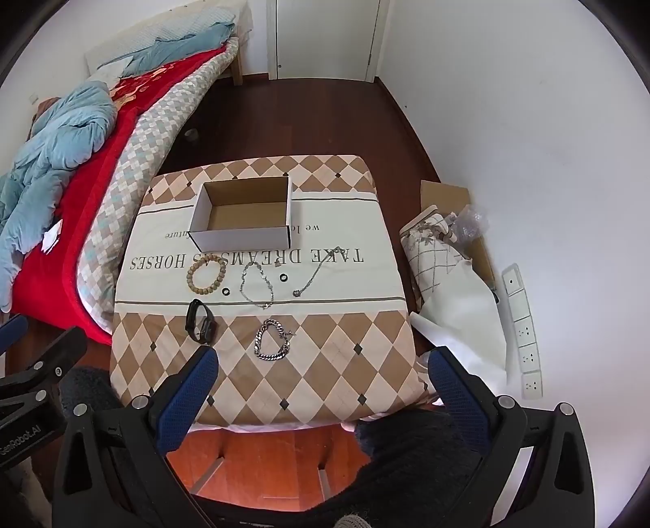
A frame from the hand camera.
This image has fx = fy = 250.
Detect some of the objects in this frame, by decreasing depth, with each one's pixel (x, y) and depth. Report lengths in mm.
- brown cardboard box: [448, 198], 840 mm
- clear plastic bag: [472, 222], 799 mm
- white power strip: [528, 358], 563 mm
- white cardboard box: [252, 213], 489 mm
- silver necklace: [284, 350], 384 mm

